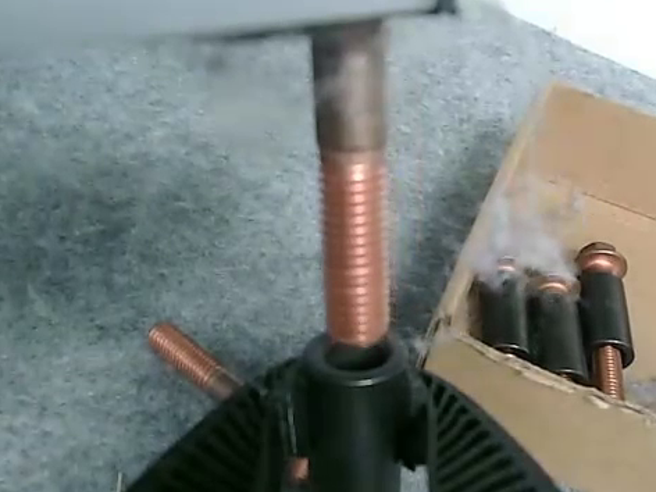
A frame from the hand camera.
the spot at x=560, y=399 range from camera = 16.1 cm
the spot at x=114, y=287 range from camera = 22.6 cm
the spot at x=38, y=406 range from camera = 19.1 cm
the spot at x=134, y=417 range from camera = 19.2 cm
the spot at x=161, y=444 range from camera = 18.6 cm
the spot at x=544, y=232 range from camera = 27.0 cm
